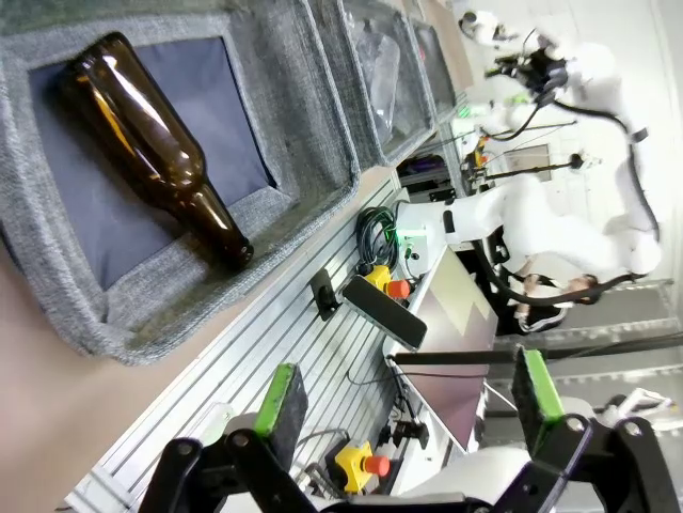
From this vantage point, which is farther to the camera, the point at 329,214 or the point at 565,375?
the point at 565,375

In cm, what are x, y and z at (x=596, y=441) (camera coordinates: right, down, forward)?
(7.2, 5.1, 8.4)

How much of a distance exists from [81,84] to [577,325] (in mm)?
3330

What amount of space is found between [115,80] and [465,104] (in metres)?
2.353

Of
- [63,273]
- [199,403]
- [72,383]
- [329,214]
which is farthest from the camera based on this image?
[199,403]

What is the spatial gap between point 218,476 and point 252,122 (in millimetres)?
334

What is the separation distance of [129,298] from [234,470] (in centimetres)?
18.5

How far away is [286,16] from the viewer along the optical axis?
0.312m

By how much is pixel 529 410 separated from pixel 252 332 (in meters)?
0.481

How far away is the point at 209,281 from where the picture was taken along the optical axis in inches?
10.96

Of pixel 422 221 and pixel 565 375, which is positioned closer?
pixel 422 221

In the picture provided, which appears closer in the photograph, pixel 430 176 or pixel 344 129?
pixel 344 129

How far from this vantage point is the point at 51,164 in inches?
7.29

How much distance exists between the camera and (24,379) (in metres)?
0.166

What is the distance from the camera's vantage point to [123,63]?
184mm

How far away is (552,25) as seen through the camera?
2.485 meters

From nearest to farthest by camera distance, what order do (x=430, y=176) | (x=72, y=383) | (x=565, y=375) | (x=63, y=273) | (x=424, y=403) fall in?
1. (x=63, y=273)
2. (x=72, y=383)
3. (x=424, y=403)
4. (x=430, y=176)
5. (x=565, y=375)

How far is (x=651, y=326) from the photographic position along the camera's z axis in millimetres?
2445

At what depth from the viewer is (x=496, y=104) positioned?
6.899ft

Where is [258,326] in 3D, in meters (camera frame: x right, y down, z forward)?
(-0.124, 0.095, 0.559)

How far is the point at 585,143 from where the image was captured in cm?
236.1

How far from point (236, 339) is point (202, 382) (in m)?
0.084

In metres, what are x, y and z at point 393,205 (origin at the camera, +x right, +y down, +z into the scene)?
(0.133, -0.148, 0.998)
